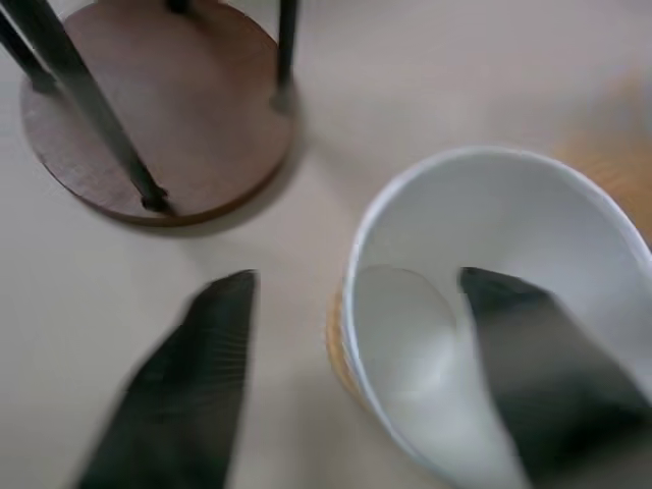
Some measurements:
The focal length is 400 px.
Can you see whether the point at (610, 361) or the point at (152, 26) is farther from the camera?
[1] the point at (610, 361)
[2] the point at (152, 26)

[2] the point at (152, 26)

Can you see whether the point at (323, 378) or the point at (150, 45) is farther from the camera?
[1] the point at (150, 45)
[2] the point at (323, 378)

[1] the point at (150, 45)

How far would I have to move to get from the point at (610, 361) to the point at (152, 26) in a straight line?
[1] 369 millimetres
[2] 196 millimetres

[2] 196 millimetres

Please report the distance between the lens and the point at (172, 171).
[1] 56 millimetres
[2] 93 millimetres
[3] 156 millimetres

[3] 156 millimetres

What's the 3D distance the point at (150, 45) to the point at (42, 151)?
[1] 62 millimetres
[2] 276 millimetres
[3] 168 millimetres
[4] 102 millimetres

[1] 62 millimetres

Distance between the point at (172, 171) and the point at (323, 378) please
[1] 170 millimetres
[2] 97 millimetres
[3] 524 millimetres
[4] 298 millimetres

[2] 97 millimetres

